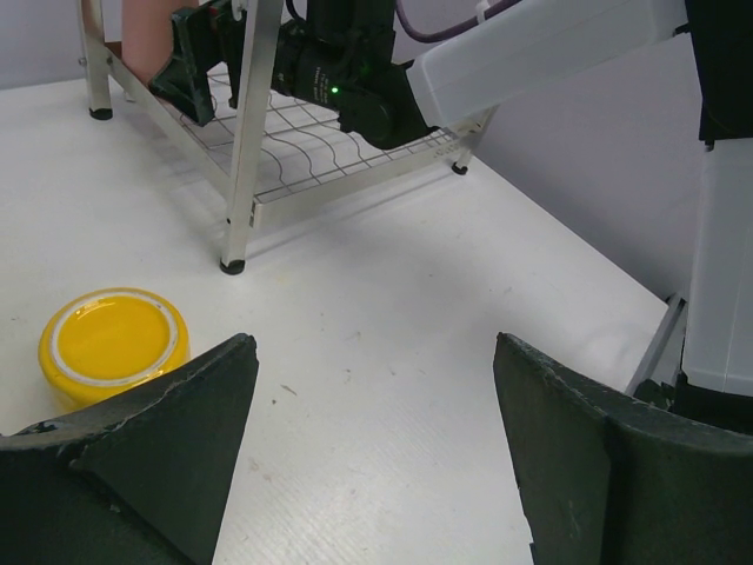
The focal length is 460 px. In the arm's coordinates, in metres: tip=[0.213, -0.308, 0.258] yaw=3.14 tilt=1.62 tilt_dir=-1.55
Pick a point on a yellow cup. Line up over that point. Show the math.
Yellow cup: pixel (115, 338)
Going straight down, the gripper lands at: (268, 535)
Error right in the image ≈ -0.120 m
Error up in the image ≈ 0.080 m
Image right, in the arm's axes = (cos(yaw), sin(yaw)) = (cos(3.14), sin(3.14)) = (-1.000, 0.002)
Image up, in the arm's axes = (-sin(yaw), cos(yaw)) = (-0.002, -1.000)
Move = error right × image right + error up × image up = -0.120 × (-1.000, 0.002) + 0.080 × (-0.002, -1.000) = (0.120, -0.080) m
New position = tip + move = (0.213, -0.308) + (0.120, -0.080) = (0.333, -0.388) m
Length of the move = √(0.120² + (-0.080)²) = 0.144 m
Already lined up (within 0.02 m)? 0.144 ≥ 0.02, so no
